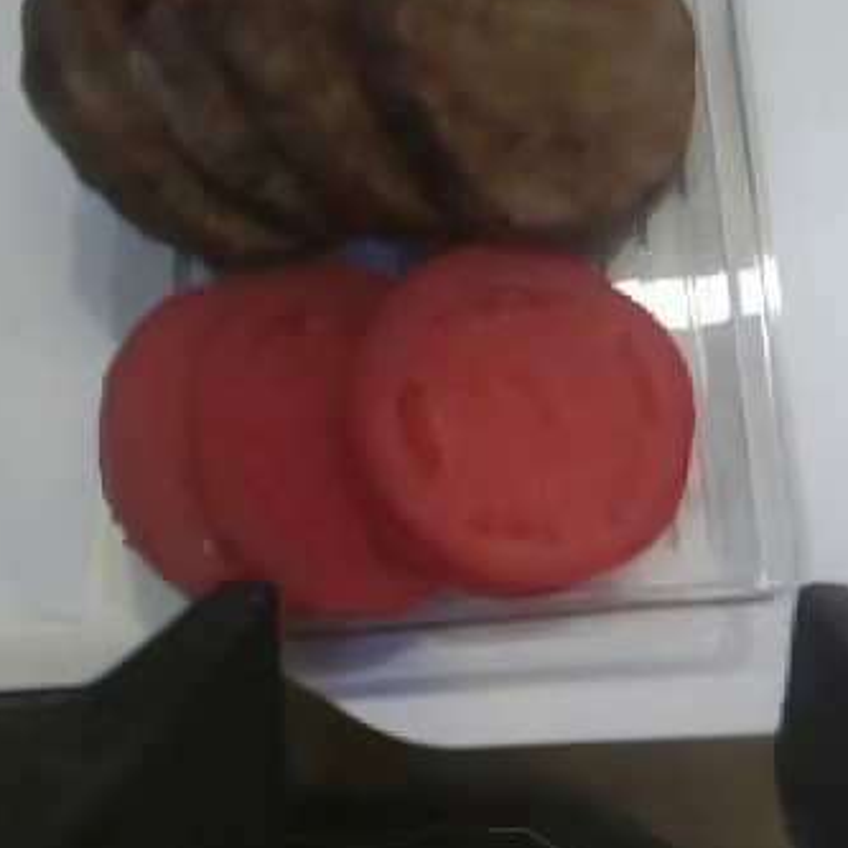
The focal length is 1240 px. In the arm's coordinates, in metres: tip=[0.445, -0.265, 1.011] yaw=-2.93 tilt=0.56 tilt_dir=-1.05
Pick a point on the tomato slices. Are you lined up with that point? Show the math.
Tomato slices: at (406, 441)
Going straight down, the gripper lands at: (671, 639)
Offset right in the image ≈ -0.054 m
Offset up in the image ≈ 0.043 m
Image right, in the arm's axes = (cos(yaw), sin(yaw)) = (cos(-2.93), sin(-2.93)) = (-0.978, -0.210)
Image up, in the arm's axes = (-sin(yaw), cos(yaw)) = (0.210, -0.978)
Move = offset right × image right + offset up × image up = -0.054 × (-0.978, -0.210) + 0.043 × (0.210, -0.978) = (0.062, -0.031) m
Target = tip + move = (0.445, -0.265) + (0.062, -0.031) = (0.507, -0.296) m
Length of the move = √(0.062² + (-0.031)²) = 0.069 m
Lined up (within 0.02 m)? 0.069 ≥ 0.02, so no
